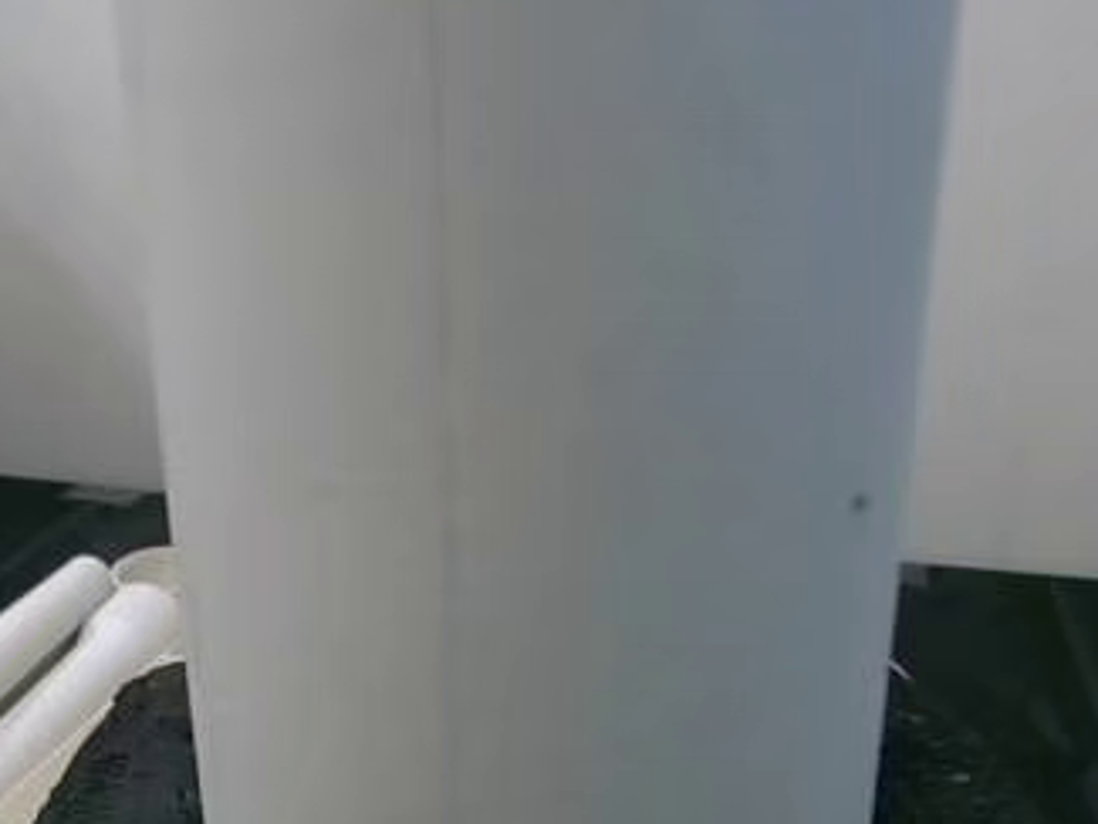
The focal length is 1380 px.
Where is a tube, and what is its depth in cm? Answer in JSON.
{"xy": [535, 65], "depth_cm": 5.1}
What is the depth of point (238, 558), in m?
0.058
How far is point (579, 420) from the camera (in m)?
0.052
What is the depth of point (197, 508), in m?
0.060
